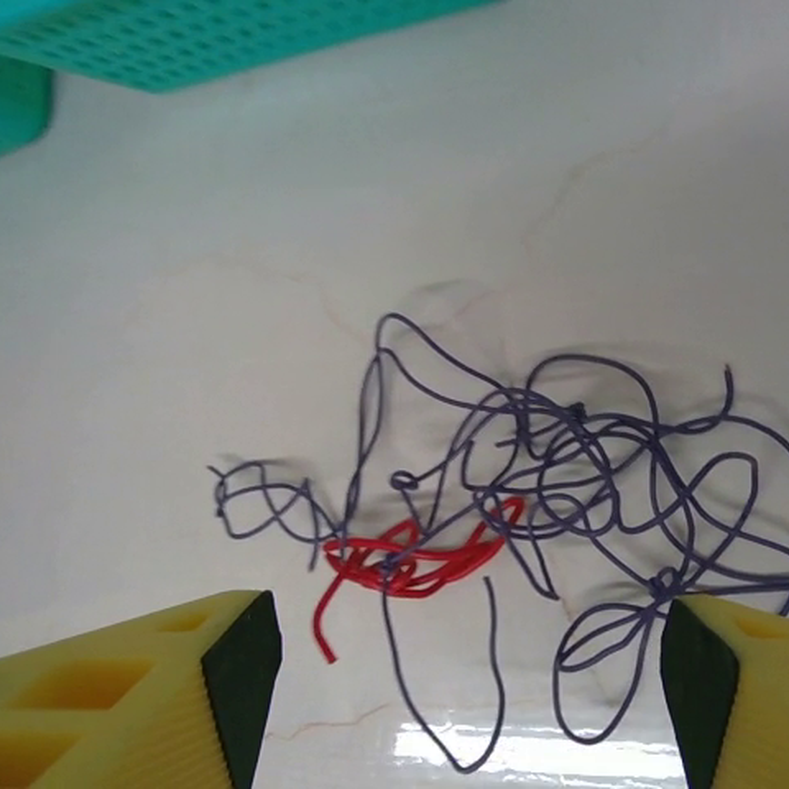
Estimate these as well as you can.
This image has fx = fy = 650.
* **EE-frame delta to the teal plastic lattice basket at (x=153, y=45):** Left 12 centimeters, up 8 centimeters, forward 21 centimeters
